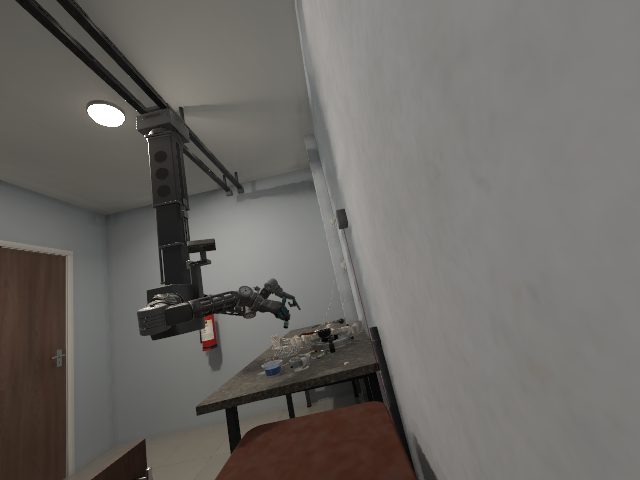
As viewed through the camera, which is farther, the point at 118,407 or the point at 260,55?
the point at 118,407

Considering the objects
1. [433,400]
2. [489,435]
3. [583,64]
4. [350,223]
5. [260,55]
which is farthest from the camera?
[260,55]

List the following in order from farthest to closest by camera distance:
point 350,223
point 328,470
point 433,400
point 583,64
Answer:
1. point 350,223
2. point 328,470
3. point 433,400
4. point 583,64

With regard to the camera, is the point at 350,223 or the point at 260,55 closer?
the point at 350,223

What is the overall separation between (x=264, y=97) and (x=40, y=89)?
4.447 feet

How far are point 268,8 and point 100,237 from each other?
3.17 m

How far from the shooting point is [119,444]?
2684 mm

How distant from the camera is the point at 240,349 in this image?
279.8 cm

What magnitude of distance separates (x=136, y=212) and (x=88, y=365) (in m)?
1.74

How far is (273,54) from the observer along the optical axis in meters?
1.66

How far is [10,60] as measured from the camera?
137.5 centimetres

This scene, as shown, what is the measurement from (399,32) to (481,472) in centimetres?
51.2

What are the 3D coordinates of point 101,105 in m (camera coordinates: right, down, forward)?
(-1.463, -0.901, 1.710)

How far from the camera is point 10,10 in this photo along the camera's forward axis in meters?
1.18

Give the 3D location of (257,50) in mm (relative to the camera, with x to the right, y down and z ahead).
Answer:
(-395, -1197, 1613)

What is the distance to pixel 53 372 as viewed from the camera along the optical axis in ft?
7.56

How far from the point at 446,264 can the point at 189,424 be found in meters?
3.42

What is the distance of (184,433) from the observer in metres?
2.60

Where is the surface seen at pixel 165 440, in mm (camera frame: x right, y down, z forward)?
(-1531, 1987, 2531)

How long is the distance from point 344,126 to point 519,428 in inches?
27.46

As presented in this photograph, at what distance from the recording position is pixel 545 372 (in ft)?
0.55

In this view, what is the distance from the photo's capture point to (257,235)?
304.8 centimetres

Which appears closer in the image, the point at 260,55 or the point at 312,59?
the point at 312,59
